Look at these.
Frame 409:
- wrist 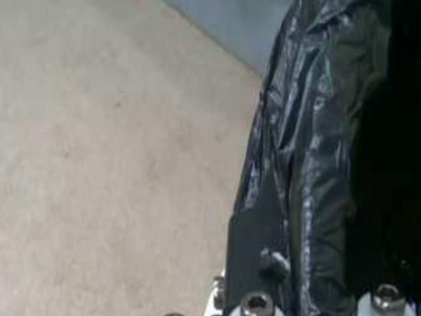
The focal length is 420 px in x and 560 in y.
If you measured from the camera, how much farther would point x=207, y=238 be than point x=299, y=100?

476 mm

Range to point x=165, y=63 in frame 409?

892 mm

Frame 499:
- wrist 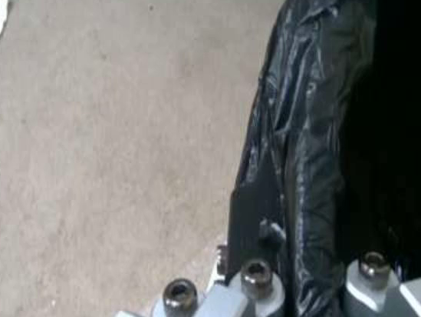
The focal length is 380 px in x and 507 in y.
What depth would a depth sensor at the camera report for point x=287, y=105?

128 mm

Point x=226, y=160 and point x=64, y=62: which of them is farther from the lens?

point x=64, y=62

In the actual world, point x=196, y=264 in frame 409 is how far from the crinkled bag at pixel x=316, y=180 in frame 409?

486 mm

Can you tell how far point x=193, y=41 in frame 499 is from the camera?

689 mm

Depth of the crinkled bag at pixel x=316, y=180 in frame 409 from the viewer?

110 mm

